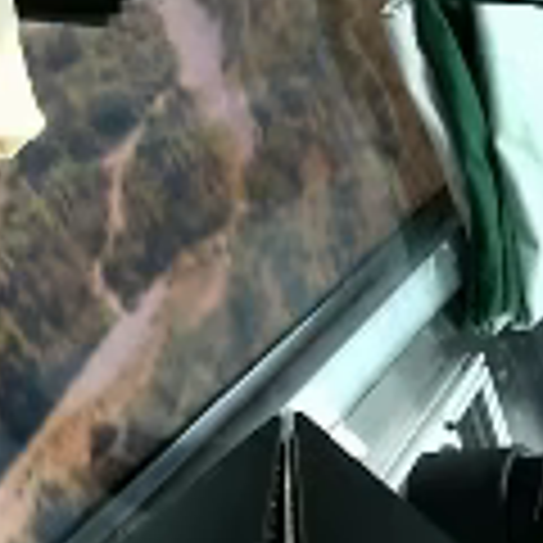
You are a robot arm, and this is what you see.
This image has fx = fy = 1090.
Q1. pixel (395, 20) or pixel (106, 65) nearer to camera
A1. pixel (106, 65)

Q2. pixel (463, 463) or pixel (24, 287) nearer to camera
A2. pixel (24, 287)

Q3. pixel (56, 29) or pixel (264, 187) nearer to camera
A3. pixel (56, 29)

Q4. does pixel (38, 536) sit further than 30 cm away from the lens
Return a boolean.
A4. true

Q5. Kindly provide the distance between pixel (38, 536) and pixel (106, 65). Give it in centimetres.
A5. 24.9 cm

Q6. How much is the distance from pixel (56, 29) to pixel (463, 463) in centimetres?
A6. 39.2 cm

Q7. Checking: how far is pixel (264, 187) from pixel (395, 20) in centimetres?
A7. 22.2 cm

